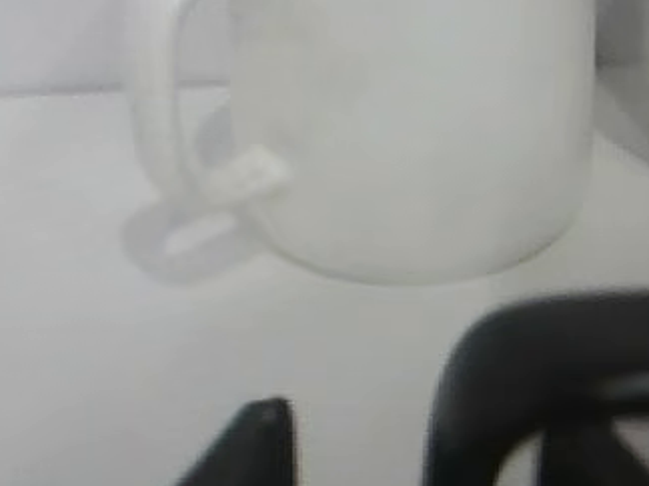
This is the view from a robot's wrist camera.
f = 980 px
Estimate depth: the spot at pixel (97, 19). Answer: about 32.9 cm
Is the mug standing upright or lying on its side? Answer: Standing upright
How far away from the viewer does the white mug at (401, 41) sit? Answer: about 19.8 cm
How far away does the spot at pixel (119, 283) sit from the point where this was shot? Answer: about 23.5 cm
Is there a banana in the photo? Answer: No, there is no banana in view.
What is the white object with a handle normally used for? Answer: Drinking hot drinks
